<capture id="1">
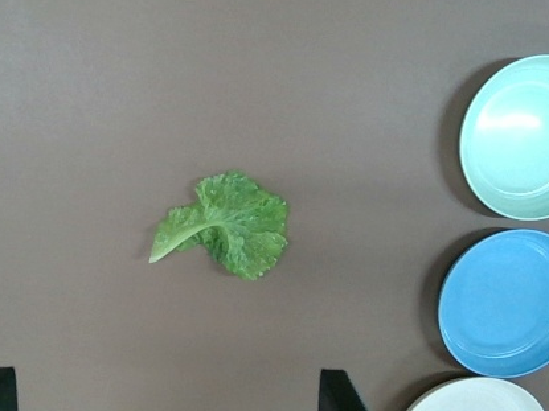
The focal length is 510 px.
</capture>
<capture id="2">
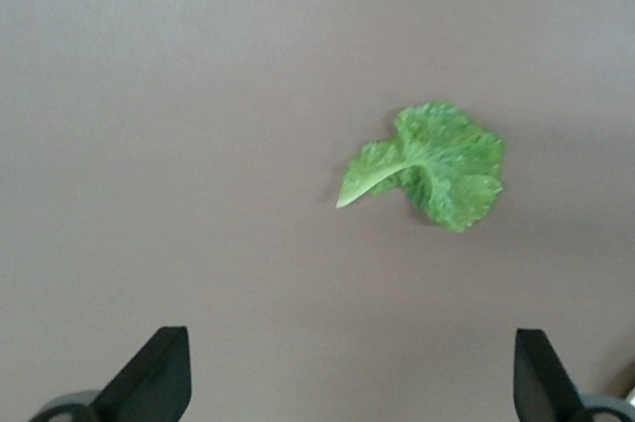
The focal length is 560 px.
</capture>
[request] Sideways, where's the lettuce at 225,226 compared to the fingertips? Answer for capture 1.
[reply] 39 mm to the right
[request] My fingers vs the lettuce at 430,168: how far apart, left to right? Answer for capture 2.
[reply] 52 mm to the right
